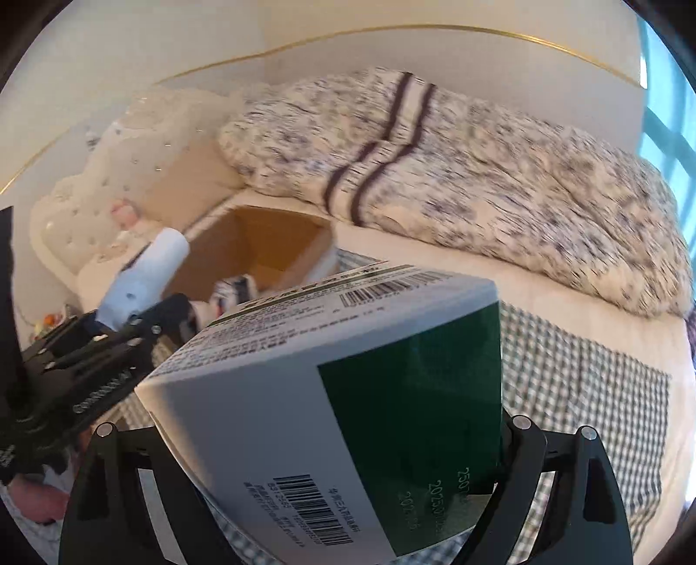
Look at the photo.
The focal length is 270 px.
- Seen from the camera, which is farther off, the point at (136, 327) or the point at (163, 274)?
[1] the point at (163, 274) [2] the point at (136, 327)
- [1] the point at (163, 274)
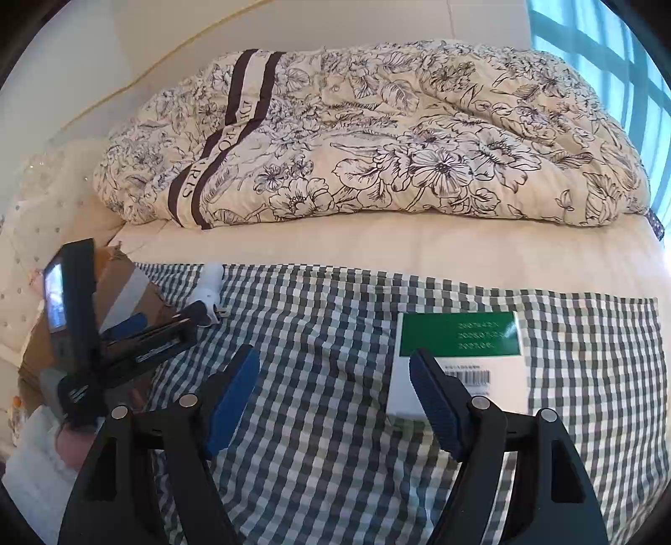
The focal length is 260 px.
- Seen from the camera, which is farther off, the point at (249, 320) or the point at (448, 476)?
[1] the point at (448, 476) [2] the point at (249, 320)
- [2] the point at (249, 320)
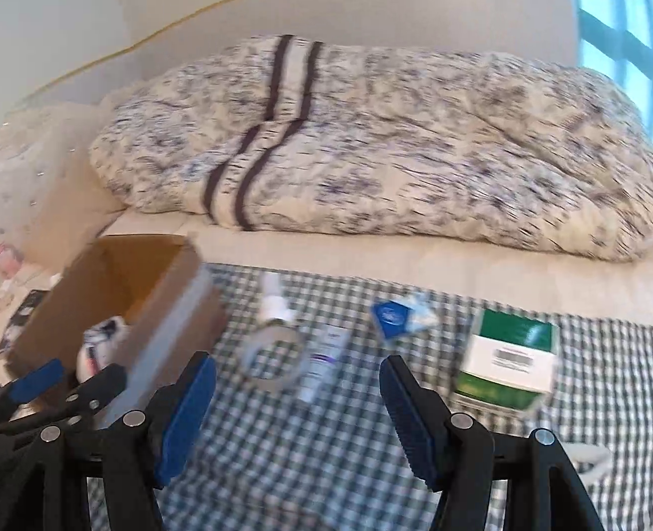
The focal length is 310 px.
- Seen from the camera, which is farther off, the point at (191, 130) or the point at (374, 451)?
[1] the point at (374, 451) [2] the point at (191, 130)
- [2] the point at (191, 130)
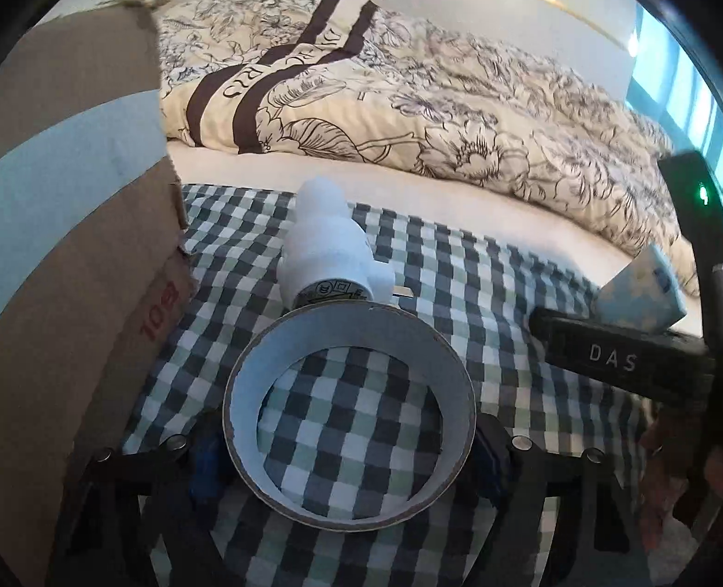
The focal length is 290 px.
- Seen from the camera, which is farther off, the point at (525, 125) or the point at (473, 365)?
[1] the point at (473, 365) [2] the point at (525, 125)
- [2] the point at (525, 125)
